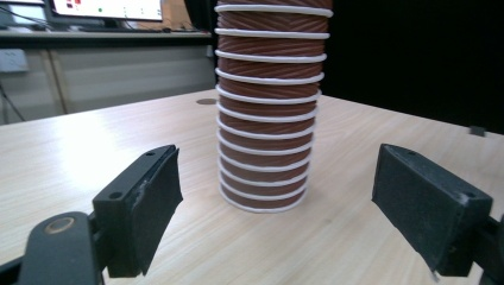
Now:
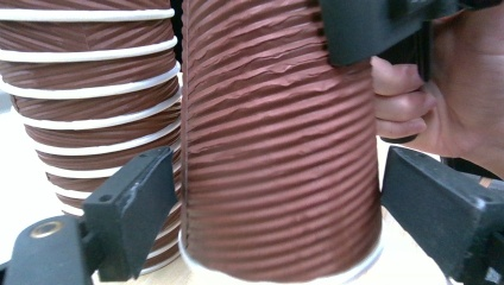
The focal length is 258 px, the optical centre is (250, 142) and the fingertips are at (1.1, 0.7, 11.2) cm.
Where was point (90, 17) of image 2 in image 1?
[296, 10]
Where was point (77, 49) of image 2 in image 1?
[283, 29]
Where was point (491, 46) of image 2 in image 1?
out of view
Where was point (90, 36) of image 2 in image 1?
[292, 22]
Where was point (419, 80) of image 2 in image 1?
out of view
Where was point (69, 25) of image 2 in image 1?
[283, 14]
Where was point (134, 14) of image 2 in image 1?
[317, 11]
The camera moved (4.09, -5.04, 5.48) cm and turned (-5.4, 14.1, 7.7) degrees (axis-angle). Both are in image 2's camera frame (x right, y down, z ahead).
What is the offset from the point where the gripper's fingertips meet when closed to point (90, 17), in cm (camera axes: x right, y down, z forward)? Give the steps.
Match in image 1: (296, 10)
Lens distortion: small
Without the rotation = (296, 10) rotated by (5.4, -14.1, -7.7) degrees = (212, -23)
Shift in x = 212 − 90 = 122 px
Pixels from centre = 212 − 250 = -38 px
Depth = (focal length × move right − pixels from centre × move ahead) ÷ shift = (258 × 4.09 − (-38) × 5.48) ÷ 122 = (1055.22 − (-208.24)) ÷ 122 = 1263.46 ÷ 122 = 10.4 cm
Right of the camera = (x − centre x) × depth ÷ focal length = (90 − 250) × 10.4 ÷ 258 = -6.4 cm
Down from the camera = (y − centre y) × depth ÷ focal length = (17 − 142) × 10.4 ÷ 258 = -5.0 cm
From the fingertips = (right, down, depth) − fingertips = (-6.4, -5.0, 10.4) − (1.1, 0.7, 11.2) = (-7.5, -5.7, -0.8) cm
Between the fingers? no
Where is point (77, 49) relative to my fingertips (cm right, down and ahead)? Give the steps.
Match in image 1: (283, 29)
Lens distortion: small
Without the rotation = (283, 29) rotated by (5.4, -14.1, -7.7) degrees = (201, -1)
Shift in x = 201 − 77 = 124 px
Pixels from centre = 201 − 250 = -49 px
Depth = (focal length × move right − pixels from centre × move ahead) ÷ shift = (258 × 4.09 − (-49) × 5.48) ÷ 124 = (1055.22 − (-268.52)) ÷ 124 = 1323.74 ÷ 124 = 10.7 cm
Right of the camera = (x − centre x) × depth ÷ focal length = (77 − 250) × 10.7 ÷ 258 = -7.2 cm
Down from the camera = (y − centre y) × depth ÷ focal length = (49 − 142) × 10.7 ÷ 258 = -3.9 cm
From the fingertips = (right, down, depth) − fingertips = (-7.2, -3.9, 10.7) − (1.1, 0.7, 11.2) = (-8.3, -4.6, -0.5) cm
Between the fingers? no
